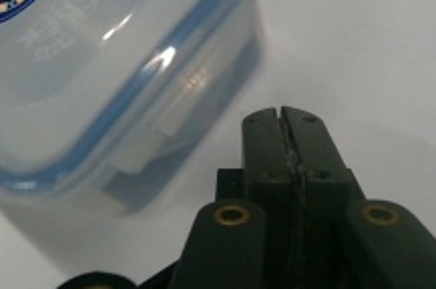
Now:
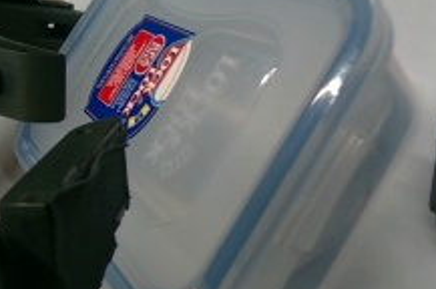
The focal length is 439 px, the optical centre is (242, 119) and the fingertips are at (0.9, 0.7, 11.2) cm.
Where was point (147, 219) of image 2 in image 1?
[13, 97]
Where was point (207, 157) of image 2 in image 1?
[86, 47]
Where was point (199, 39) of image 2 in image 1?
out of view
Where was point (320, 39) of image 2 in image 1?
out of view
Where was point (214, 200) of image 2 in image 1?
[89, 83]
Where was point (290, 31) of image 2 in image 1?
out of view
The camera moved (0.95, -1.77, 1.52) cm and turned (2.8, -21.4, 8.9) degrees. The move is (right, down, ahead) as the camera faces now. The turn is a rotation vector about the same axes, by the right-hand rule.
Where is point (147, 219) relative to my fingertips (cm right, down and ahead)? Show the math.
Match in image 1: (13, 97)
Lens distortion: small
Without the rotation = (13, 97) rotated by (-2.8, 21.4, -8.9) degrees = (195, 140)
Shift in y = 140 - 219 = -79 px
Pixels from centre = 140 - 119 = 21 px
Depth = (focal length * move down - pixels from centre * move ahead) / shift = (439 * (-1.77) - 21 * 1.52) / (-79) = (-777.03 - 31.92) / (-79) = -808.95 / (-79) = 10.2 cm
Right of the camera = (x - centre x) * depth / focal length = (147 - 242) * 10.2 / 439 = -2.2 cm
Down from the camera = (y - centre y) * depth / focal length = (219 - 119) * 10.2 / 439 = 2.3 cm
From the fingertips = (right, down, depth) - fingertips = (-2.2, 2.3, 10.2) - (0.9, 0.7, 11.2) = (-3.1, 1.6, -1.0) cm
If I closed now, would that point be between the fingertips? maybe
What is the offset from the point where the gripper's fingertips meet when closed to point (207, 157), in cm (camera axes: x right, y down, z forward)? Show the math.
Match in image 1: (86, 47)
Lens distortion: small
Without the rotation = (86, 47) rotated by (-2.8, 21.4, -8.9) degrees = (249, 84)
Shift in y = 84 - 157 = -73 px
Pixels from centre = 84 - 119 = -35 px
Depth = (focal length * move down - pixels from centre * move ahead) / shift = (439 * (-1.77) - (-35) * 1.52) / (-73) = (-777.03 - (-53.2)) / (-73) = -723.83 / (-73) = 9.9 cm
Right of the camera = (x - centre x) * depth / focal length = (207 - 242) * 9.9 / 439 = -0.8 cm
Down from the camera = (y - centre y) * depth / focal length = (157 - 119) * 9.9 / 439 = 0.9 cm
From the fingertips = (right, down, depth) - fingertips = (-0.8, 0.9, 9.9) - (0.9, 0.7, 11.2) = (-1.7, 0.2, -1.3) cm
If I closed now, would that point be between the fingertips? yes
